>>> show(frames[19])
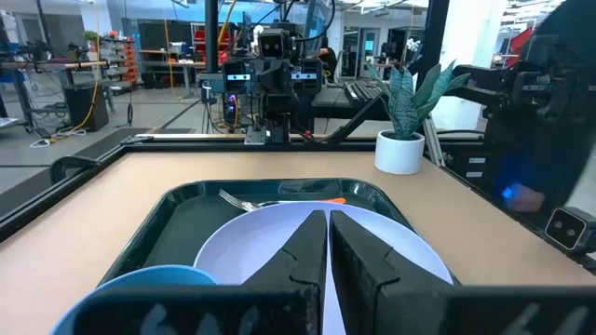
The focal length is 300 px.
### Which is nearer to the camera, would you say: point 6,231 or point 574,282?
Point 574,282.

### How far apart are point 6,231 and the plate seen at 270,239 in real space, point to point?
Roughly 37.5 cm.

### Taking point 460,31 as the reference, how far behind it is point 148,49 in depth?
Roughly 151.1 cm.

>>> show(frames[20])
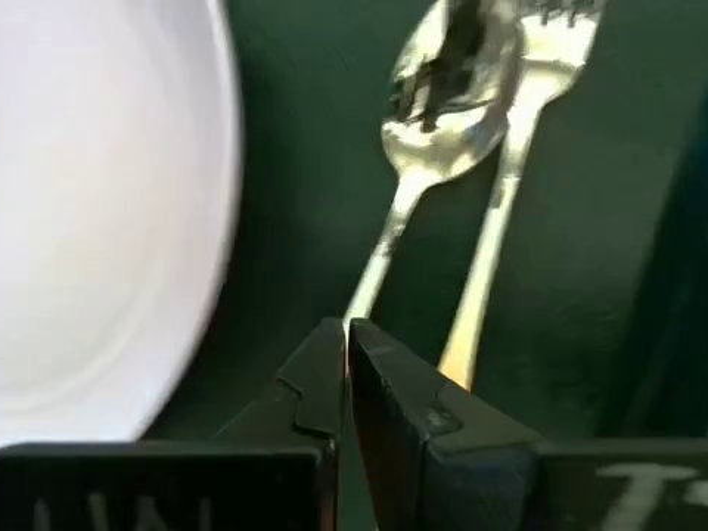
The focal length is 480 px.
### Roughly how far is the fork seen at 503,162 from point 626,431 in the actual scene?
Roughly 8.3 cm.

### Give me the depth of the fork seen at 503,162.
Roughly 14.0 cm.

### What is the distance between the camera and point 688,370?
Roughly 13.7 cm.

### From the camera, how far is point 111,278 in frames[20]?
Roughly 16.6 cm.

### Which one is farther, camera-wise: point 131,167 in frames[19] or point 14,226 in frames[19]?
Point 131,167 in frames[19].

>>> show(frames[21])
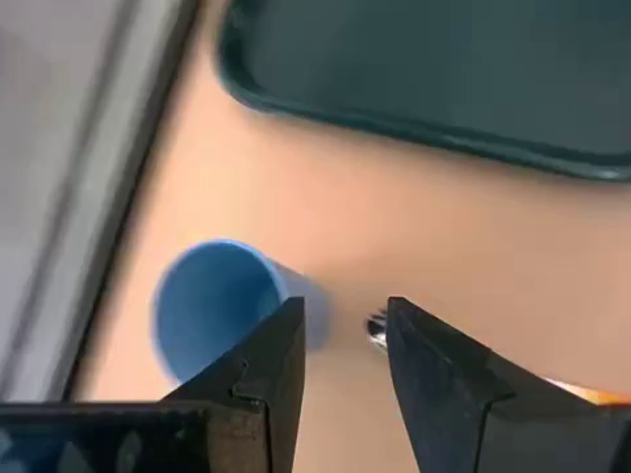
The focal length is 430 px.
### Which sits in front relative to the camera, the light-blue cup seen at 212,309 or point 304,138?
The light-blue cup seen at 212,309.

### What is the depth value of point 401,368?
Roughly 9.1 cm.

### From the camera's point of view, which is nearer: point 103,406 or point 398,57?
Point 103,406.

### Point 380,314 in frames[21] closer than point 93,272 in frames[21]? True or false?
True.

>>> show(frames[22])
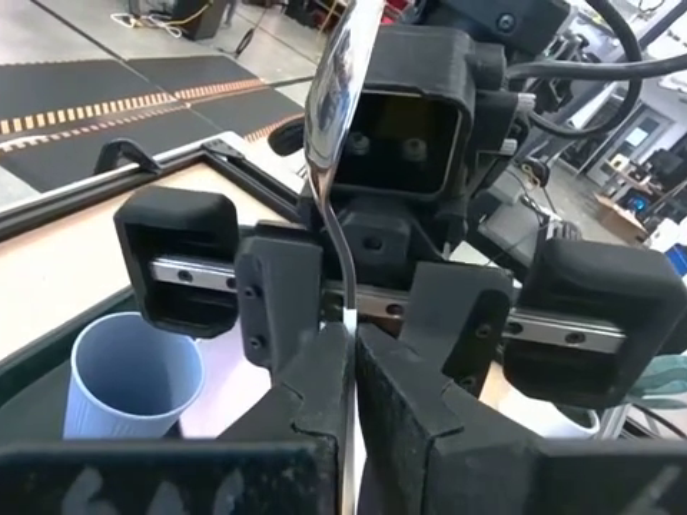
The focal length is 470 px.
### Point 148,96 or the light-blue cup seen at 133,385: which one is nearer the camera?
The light-blue cup seen at 133,385.

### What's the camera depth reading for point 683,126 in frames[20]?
Roughly 13.2 cm.

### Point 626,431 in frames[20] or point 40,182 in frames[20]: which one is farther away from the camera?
Point 40,182 in frames[20].

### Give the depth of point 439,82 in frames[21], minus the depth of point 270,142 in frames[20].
14.2 cm.

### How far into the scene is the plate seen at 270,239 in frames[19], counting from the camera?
Roughly 40.6 cm.

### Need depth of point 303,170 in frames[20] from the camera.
Roughly 16.1 cm.

